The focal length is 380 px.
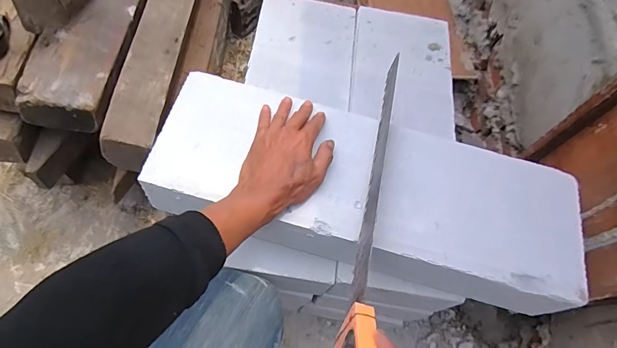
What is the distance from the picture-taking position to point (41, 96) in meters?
0.52

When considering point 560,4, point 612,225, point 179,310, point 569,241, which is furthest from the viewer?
point 560,4

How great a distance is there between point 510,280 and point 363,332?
0.23 metres

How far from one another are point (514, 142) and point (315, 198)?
2.026 feet

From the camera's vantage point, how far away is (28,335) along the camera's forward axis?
22.3 centimetres

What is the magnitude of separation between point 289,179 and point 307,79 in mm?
303

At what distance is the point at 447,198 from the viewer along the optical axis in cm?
52.2

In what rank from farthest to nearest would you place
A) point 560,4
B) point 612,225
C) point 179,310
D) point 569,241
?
point 560,4 → point 612,225 → point 569,241 → point 179,310

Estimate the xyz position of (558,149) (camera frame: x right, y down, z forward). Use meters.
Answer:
(0.438, -0.041, 0.706)

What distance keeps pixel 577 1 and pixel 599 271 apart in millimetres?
466

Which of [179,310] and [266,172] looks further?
[266,172]

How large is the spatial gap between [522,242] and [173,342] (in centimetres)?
46.0

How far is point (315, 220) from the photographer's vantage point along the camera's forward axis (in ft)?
1.59

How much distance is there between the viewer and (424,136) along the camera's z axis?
1.846 ft

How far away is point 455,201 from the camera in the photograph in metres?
0.52

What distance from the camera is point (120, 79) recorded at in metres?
0.57

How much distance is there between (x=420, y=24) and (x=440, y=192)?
1.340 feet

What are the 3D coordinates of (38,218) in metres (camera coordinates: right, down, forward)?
(-0.606, 0.100, 0.817)

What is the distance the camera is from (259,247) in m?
0.55

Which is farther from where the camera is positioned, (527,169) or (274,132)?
(527,169)

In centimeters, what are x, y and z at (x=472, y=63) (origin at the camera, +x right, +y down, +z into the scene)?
(44.1, -29.9, 108.7)

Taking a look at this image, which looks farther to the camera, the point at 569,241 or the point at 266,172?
the point at 569,241

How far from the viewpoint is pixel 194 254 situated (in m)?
0.32
